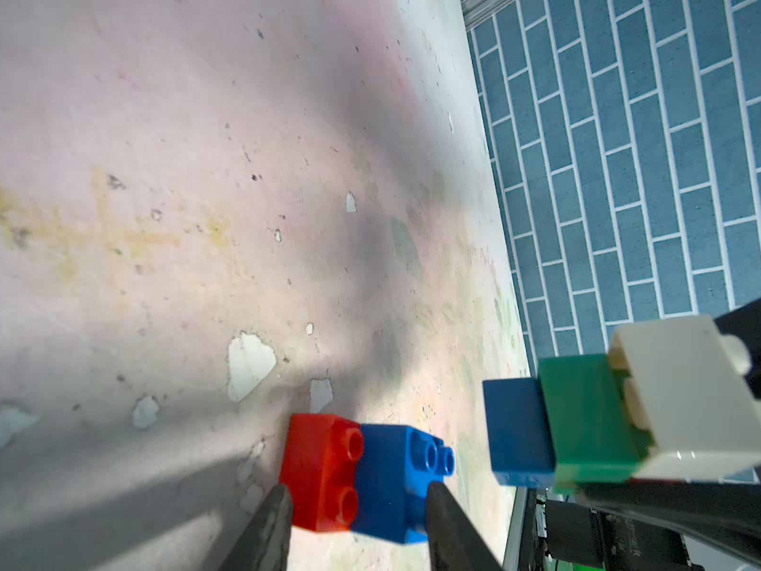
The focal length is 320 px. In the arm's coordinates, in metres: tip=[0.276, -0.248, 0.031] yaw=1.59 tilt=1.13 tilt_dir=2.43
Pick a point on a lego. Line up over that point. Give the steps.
Lego: pixel (407, 458)
Where the gripper would land: (358, 487)
Error right in the picture ≈ 0.005 m
Error up in the picture ≈ 0.008 m
Picture right, in the arm's axes = (cos(yaw), sin(yaw)) = (cos(1.59), sin(1.59)) = (-0.019, 1.000)
Picture up, in the arm's axes = (-sin(yaw), cos(yaw)) = (-1.000, -0.019)
Move = error right × picture right + error up × picture up = 0.005 × (-0.019, 1.000) + 0.008 × (-1.000, -0.019) = (-0.008, 0.005) m
Goal = tip + move = (0.276, -0.248) + (-0.008, 0.005) = (0.268, -0.243) m
Distance to move = √((-0.008)² + 0.005²) = 0.009 m
Lined up to begin with (within 0.02 m)? 0.009 < 0.02, so yes
